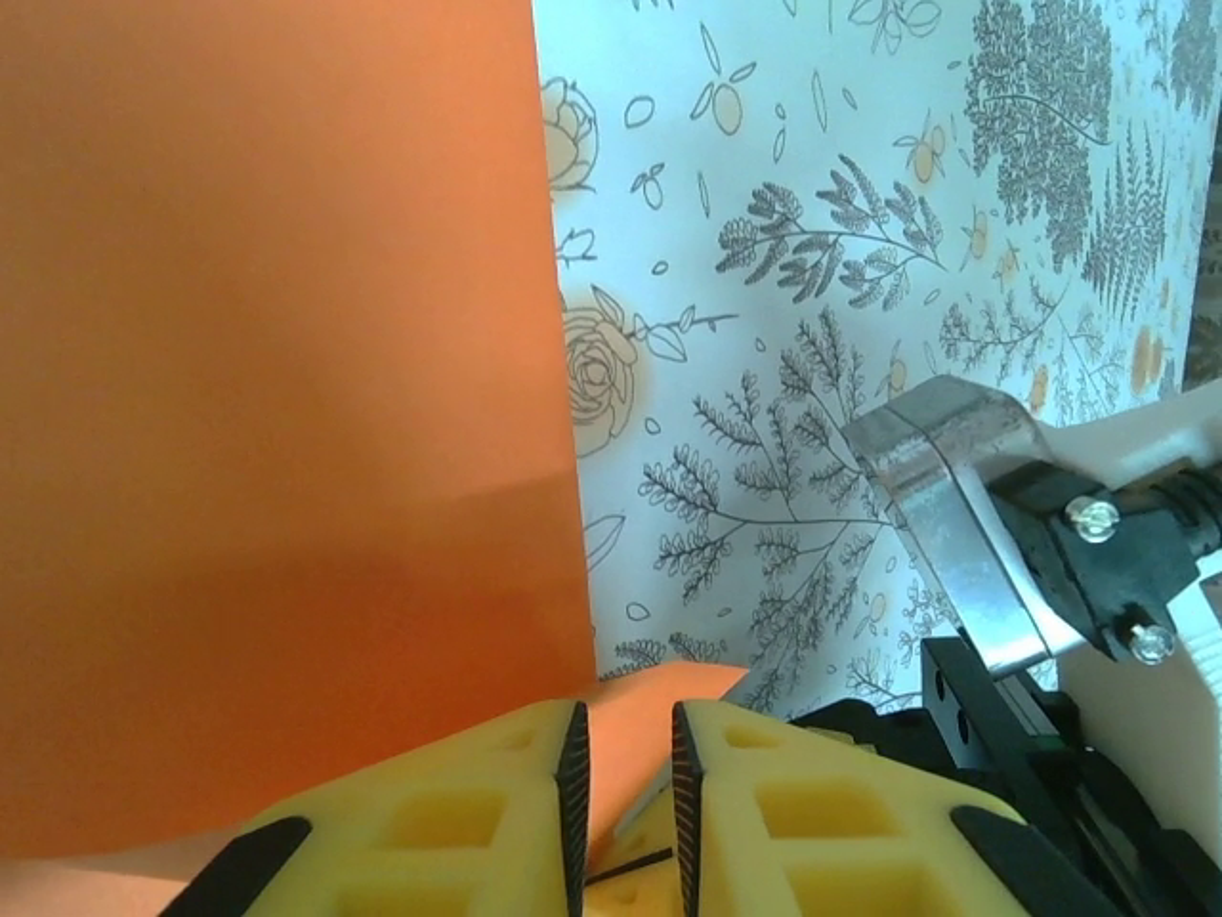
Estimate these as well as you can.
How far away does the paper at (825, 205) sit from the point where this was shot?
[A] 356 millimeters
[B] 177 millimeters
[B]
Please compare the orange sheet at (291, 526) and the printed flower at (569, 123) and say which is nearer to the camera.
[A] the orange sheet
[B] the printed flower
[A]
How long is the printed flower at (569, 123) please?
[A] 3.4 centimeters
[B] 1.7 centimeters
[B]
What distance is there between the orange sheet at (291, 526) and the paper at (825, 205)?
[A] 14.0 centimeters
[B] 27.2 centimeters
[A]
